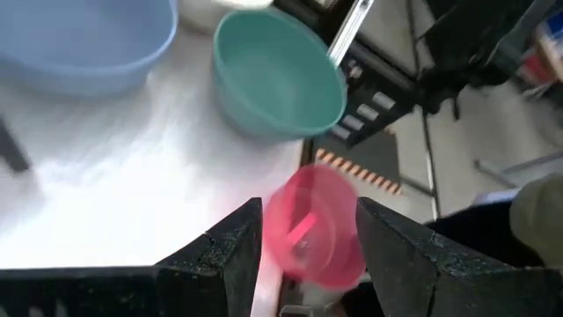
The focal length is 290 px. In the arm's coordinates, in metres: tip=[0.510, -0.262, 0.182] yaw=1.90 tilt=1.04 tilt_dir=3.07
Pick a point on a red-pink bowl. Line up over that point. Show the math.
Red-pink bowl: pixel (313, 233)
Spot straight below the gripper: (179, 282)
Offset right in the image ≈ 0.132 m
Offset up in the image ≈ 0.061 m
Image right, in the arm's axes = (cos(yaw), sin(yaw)) = (cos(1.90), sin(1.90)) = (-0.323, 0.946)
Image up, in the arm's axes = (-sin(yaw), cos(yaw)) = (-0.946, -0.323)
Move = offset right · image right + offset up · image up = 0.132 · (-0.323, 0.946) + 0.061 · (-0.946, -0.323) = (-0.100, 0.105) m
Goal = tip + move = (0.510, -0.262) + (-0.100, 0.105) = (0.410, -0.157) m
Distance to move = √((-0.100)² + 0.105²) = 0.145 m
Lined up before the move (within 0.02 m)? 0.145 ≥ 0.02, so no
